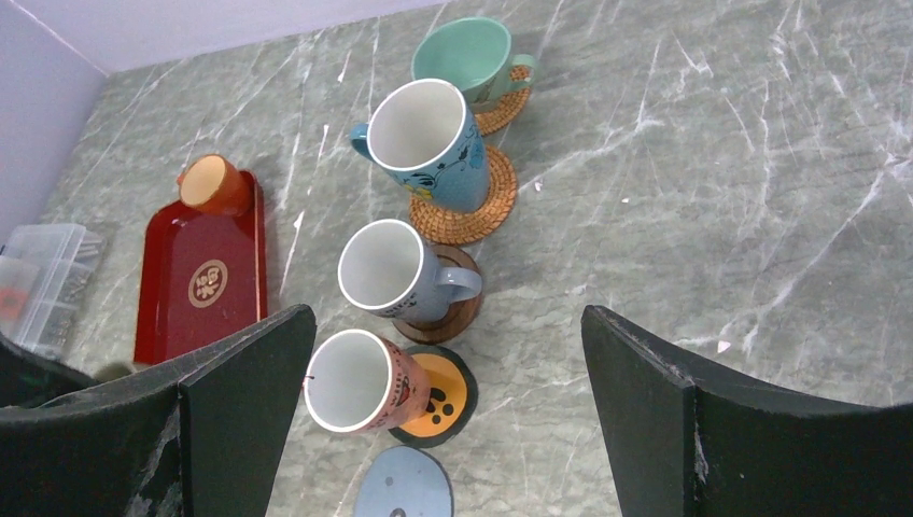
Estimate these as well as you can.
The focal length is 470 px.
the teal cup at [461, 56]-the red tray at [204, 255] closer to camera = The teal cup.
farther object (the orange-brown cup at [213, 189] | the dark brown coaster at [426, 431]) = The orange-brown cup.
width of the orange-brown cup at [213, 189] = 7.2 cm.
